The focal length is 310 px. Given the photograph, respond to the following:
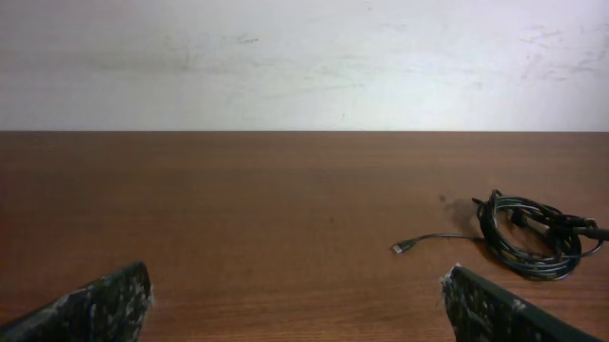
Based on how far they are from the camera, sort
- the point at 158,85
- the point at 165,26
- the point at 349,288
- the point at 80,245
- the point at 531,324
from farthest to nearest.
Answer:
the point at 158,85
the point at 165,26
the point at 80,245
the point at 349,288
the point at 531,324

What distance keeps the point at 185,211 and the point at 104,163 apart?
0.20 m

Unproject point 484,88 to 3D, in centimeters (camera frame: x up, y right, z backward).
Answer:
(16.7, 36.1, -61.7)

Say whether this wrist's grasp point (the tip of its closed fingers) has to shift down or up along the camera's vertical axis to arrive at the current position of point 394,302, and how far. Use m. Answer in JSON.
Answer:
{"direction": "down", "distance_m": 0.088}

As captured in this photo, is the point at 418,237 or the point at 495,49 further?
the point at 495,49

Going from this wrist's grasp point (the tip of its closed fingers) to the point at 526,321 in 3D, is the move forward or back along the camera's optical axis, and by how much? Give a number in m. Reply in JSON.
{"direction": "back", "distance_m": 0.030}

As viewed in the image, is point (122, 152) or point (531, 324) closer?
point (531, 324)

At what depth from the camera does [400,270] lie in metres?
0.32

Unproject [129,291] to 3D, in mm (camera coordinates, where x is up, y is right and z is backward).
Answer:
(-32, -47, -82)

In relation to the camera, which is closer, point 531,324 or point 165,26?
point 531,324

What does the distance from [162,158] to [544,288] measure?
0.54 meters

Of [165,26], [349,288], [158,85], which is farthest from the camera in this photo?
[158,85]

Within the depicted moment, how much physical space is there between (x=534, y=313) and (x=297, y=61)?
0.55 meters

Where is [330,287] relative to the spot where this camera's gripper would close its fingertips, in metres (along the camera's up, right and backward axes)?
(-0.079, 0.025, -0.203)

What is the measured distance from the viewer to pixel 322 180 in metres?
0.47

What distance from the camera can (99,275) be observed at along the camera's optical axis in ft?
0.98

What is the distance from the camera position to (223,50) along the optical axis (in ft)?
1.78

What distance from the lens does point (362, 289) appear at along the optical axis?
0.30 meters

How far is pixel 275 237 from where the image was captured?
0.36 meters

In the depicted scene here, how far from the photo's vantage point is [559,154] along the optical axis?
1.892 feet

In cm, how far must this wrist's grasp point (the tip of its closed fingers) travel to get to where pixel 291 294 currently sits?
21.2

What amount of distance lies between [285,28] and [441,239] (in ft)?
1.37

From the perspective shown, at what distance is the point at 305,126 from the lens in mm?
626

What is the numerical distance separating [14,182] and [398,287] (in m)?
0.53

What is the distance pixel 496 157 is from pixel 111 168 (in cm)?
65.2

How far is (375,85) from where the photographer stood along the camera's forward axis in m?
0.60

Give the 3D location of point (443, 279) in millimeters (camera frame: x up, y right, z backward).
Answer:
(-109, 139, -309)
